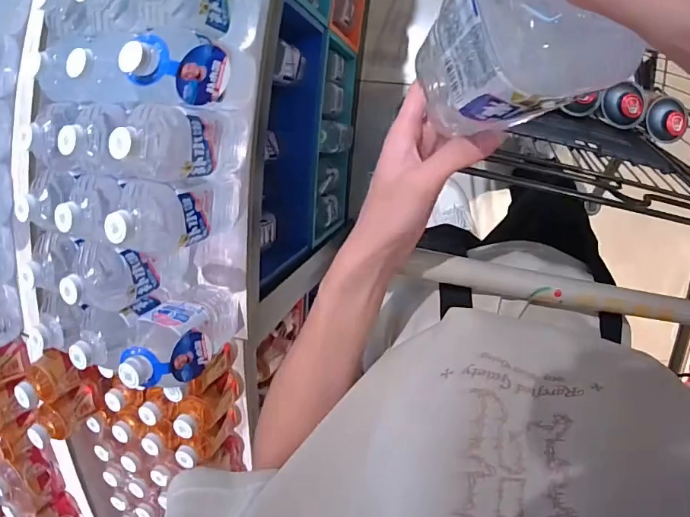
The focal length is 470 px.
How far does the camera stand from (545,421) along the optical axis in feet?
0.86

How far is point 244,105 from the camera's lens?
1.891ft

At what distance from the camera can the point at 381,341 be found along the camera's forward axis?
0.46 metres

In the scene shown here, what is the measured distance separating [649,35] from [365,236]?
24.7cm

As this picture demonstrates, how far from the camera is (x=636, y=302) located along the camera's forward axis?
38.1 centimetres

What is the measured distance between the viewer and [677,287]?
3.945 ft

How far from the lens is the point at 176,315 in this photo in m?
0.54

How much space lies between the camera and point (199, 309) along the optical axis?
0.57m

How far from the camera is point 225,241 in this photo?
0.65 meters

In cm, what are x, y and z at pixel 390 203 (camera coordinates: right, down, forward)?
(3.1, -3.8, 31.9)

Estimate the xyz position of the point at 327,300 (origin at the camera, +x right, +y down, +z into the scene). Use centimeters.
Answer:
(-1.4, 3.3, 36.7)

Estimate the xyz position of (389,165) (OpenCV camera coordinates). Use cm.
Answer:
(3.1, -6.6, 32.9)

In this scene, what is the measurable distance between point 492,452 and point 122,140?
0.40 m

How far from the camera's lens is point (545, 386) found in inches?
11.53
